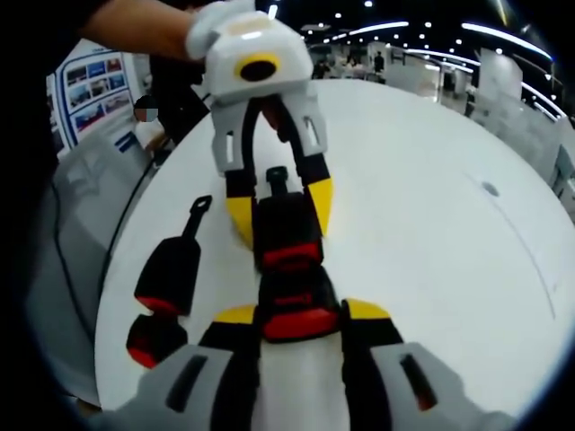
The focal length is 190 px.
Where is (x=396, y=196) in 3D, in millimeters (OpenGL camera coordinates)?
(117, 28, -195)

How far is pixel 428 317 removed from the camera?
0.10m

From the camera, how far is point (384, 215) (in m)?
0.18

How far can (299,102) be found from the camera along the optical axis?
13.0 cm

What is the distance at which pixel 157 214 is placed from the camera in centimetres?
22.7

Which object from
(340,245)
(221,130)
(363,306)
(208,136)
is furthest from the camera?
(208,136)

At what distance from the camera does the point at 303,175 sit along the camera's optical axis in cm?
14.8

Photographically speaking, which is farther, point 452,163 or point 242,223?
point 452,163

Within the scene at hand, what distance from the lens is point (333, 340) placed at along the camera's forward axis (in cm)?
10.7

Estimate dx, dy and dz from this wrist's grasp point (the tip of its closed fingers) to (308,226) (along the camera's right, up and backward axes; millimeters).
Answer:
(7, 57, -14)

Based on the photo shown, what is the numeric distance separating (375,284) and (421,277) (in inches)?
1.72

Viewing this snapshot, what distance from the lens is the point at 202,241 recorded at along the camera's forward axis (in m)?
0.18

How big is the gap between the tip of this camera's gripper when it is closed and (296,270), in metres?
0.03

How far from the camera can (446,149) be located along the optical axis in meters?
0.28

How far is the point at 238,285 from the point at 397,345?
0.12 metres

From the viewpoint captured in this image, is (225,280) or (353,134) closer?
(225,280)

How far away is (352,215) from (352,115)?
362 millimetres

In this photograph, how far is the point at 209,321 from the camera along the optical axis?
0.403 ft

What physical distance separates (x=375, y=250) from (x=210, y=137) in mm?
455

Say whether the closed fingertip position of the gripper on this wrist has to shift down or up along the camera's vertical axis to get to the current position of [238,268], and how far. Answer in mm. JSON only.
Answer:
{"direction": "up", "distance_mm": 21}

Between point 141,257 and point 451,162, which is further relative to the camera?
point 451,162

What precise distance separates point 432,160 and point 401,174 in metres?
0.10

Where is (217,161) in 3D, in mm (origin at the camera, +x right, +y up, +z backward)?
(-62, 48, -141)

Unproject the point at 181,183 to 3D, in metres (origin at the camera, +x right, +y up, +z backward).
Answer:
(-0.188, 0.062, -0.275)

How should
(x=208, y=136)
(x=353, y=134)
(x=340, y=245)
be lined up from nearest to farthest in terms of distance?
1. (x=340, y=245)
2. (x=353, y=134)
3. (x=208, y=136)

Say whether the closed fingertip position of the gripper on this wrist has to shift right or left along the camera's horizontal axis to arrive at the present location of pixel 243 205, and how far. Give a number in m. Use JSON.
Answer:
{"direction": "left", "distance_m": 0.044}

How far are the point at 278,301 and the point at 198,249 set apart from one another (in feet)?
0.34
